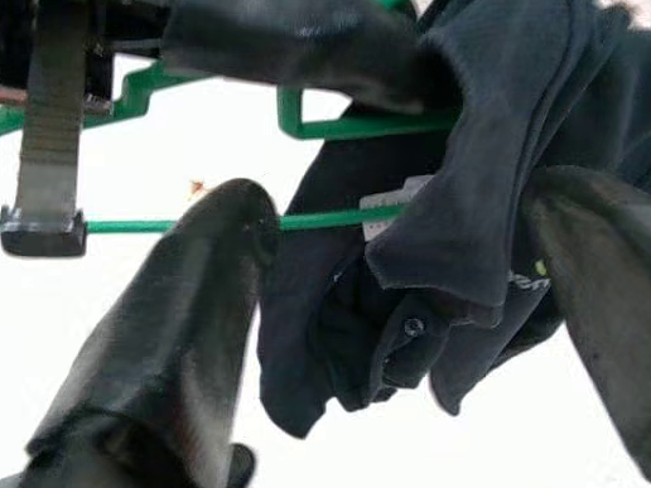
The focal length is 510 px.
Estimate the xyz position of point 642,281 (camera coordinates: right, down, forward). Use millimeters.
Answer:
(42, 5, 65)

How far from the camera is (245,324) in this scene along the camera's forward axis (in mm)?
76

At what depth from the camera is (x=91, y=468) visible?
0.207 feet

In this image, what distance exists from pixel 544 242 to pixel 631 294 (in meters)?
0.027

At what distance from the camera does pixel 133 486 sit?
70 millimetres

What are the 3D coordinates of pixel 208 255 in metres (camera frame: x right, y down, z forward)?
(-0.016, 0.001, 0.071)

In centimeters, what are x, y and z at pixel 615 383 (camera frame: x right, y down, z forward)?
(4.2, 2.0, 7.2)

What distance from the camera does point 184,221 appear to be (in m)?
0.079

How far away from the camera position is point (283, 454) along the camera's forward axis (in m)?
0.818

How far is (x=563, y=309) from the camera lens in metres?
0.087

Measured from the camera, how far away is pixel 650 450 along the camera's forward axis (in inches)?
2.67

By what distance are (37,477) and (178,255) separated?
0.030 metres

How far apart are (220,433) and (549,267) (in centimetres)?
6.4

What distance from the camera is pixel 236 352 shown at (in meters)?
0.071

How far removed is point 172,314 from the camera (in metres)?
0.061
